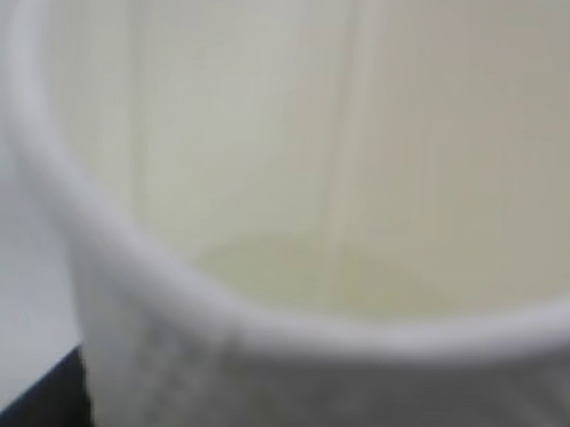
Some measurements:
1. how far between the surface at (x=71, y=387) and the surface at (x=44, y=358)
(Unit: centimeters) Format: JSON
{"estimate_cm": 17.1}
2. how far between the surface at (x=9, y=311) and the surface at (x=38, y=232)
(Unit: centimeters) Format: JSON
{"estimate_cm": 4.3}
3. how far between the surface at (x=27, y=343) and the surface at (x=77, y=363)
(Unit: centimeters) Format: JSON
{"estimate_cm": 16.9}
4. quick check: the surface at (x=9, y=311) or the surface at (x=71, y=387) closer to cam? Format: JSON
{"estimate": "surface at (x=71, y=387)"}
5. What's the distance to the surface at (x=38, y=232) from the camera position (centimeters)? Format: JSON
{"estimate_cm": 30.3}
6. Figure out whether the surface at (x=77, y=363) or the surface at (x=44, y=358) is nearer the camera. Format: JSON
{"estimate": "surface at (x=77, y=363)"}
